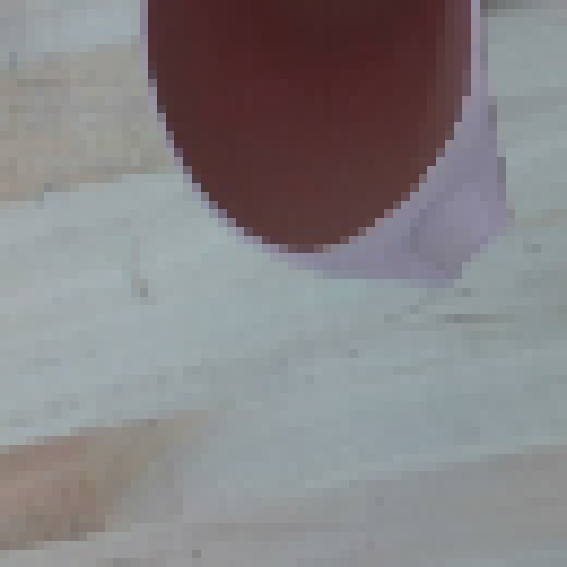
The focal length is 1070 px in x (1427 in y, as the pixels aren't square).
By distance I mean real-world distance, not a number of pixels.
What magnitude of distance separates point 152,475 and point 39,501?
41 millimetres

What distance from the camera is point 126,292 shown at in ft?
1.17

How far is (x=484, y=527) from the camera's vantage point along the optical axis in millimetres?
382

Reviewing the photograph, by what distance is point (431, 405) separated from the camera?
364 millimetres

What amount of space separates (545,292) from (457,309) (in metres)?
0.03

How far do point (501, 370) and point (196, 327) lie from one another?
102mm

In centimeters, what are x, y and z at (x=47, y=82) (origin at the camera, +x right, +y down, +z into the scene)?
(-7.0, -4.5, 33.1)

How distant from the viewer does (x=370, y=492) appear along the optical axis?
1.246ft

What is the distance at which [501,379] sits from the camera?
358mm

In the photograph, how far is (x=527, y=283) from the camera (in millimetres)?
343

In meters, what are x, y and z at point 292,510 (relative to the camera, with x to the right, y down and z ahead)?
(0.003, 0.060, 0.385)

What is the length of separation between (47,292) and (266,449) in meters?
0.08

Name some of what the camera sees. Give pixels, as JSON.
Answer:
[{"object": "mug", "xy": [327, 21]}]

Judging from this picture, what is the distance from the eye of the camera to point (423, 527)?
0.38 meters

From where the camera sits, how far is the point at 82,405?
375 mm
